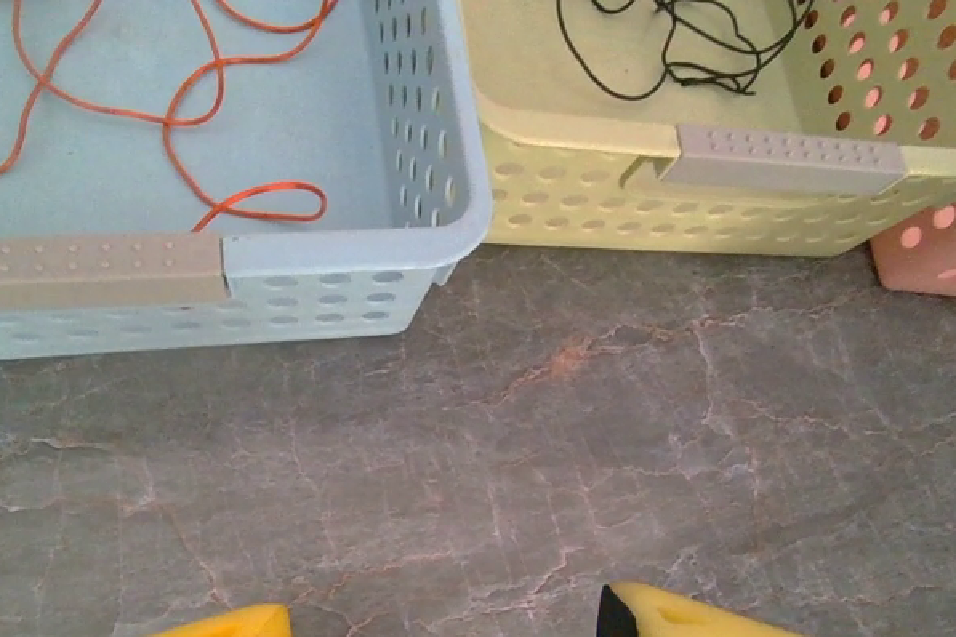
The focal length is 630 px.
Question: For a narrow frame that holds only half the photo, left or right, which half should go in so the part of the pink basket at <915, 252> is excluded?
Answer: Left

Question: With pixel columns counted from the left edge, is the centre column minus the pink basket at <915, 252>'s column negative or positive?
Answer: Negative

